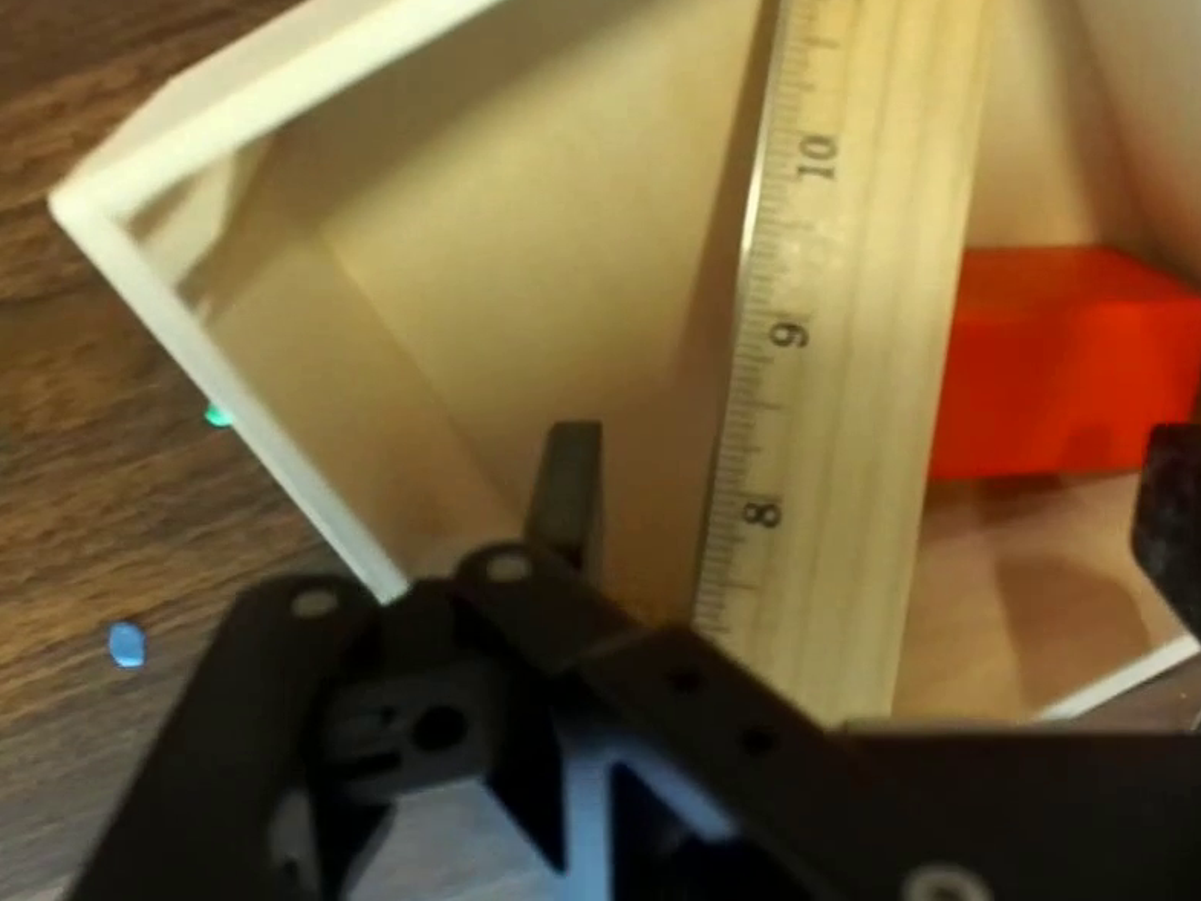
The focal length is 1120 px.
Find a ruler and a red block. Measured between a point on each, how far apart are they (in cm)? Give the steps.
Ruler: at (849, 303), depth ≈ 15.6 cm
Red block: at (1065, 366), depth ≈ 17.4 cm
Gap in the image plane ≈ 3.8 cm
Depth gap = 17.4 − 15.6 = 1.8 cm
Straight-line distance = √(gap in the image plane² + depth gap²) = √(3.8² + 1.8²) = 4.2 cm
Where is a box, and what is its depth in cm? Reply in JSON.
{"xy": [1178, 28], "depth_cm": 15.3}
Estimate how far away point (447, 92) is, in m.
0.171
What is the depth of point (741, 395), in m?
0.156
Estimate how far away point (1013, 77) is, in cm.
18.3
